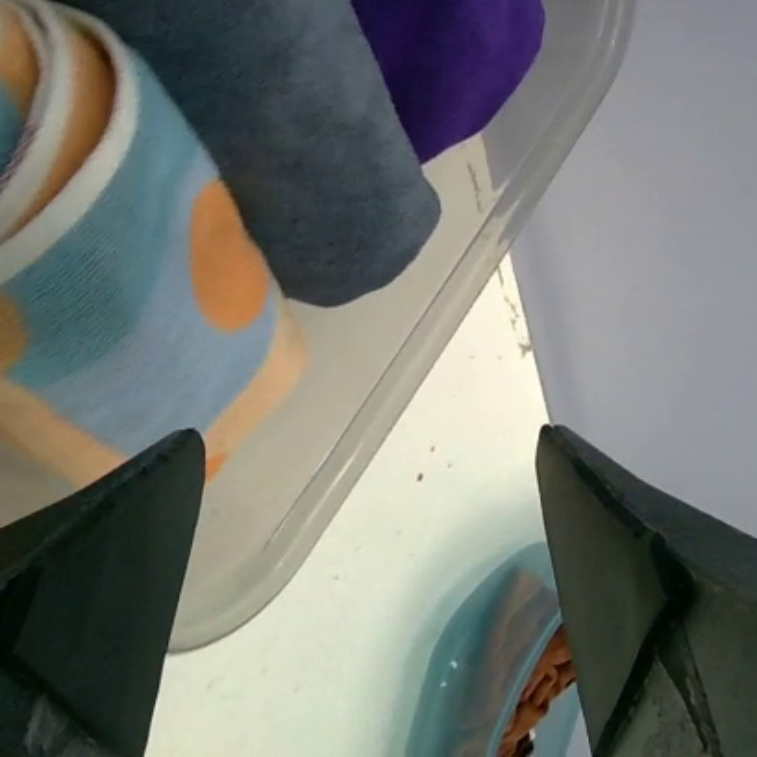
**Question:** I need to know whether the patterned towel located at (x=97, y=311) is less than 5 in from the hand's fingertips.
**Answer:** Yep

